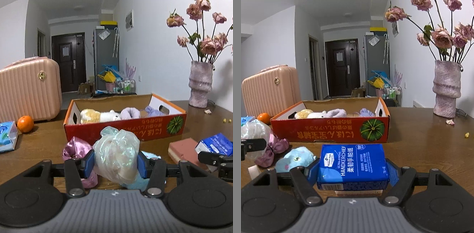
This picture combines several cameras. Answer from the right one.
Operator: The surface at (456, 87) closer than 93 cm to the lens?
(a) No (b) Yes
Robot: b
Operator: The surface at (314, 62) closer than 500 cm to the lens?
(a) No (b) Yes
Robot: b
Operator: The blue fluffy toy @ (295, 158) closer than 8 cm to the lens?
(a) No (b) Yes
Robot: a
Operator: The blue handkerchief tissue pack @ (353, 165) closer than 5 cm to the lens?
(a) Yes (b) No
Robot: b
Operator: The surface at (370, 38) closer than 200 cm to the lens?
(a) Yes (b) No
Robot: b
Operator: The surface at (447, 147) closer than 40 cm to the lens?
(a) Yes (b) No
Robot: a
